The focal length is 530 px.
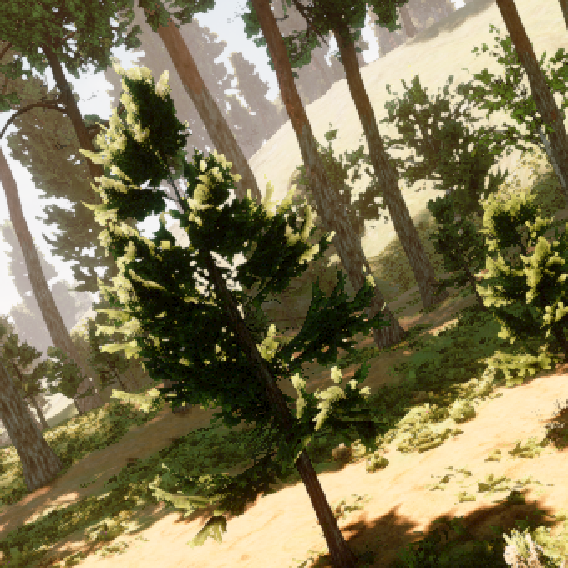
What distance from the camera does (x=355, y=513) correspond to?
7891mm

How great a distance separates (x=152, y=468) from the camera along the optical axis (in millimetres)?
15488

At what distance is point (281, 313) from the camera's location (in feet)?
97.5

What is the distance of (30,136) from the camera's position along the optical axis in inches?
1628

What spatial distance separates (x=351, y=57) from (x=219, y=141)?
13.5m

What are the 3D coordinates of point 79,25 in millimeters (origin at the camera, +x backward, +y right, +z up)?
(-17191, -5868, 7193)

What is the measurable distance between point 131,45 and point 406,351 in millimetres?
15937

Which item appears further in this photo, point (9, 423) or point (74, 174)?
point (74, 174)

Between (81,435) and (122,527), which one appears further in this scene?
(81,435)

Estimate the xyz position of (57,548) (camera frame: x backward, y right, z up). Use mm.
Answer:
(-12055, -5437, -6375)

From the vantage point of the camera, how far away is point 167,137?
6585 mm

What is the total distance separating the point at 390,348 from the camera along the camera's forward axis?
17.5 m

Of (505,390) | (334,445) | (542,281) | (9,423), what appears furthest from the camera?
(9,423)

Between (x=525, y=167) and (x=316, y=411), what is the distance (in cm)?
3359

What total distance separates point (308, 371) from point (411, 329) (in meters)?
4.09

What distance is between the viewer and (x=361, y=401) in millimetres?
5067

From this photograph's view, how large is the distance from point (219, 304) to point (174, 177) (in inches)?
673

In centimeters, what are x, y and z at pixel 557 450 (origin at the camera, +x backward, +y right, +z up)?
(-721, 390, -238)

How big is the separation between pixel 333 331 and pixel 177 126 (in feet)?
9.58

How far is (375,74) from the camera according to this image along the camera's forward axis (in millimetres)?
79945

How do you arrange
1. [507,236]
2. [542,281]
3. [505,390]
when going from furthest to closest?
[505,390], [507,236], [542,281]

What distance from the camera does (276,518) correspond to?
911 centimetres

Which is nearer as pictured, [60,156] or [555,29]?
[60,156]
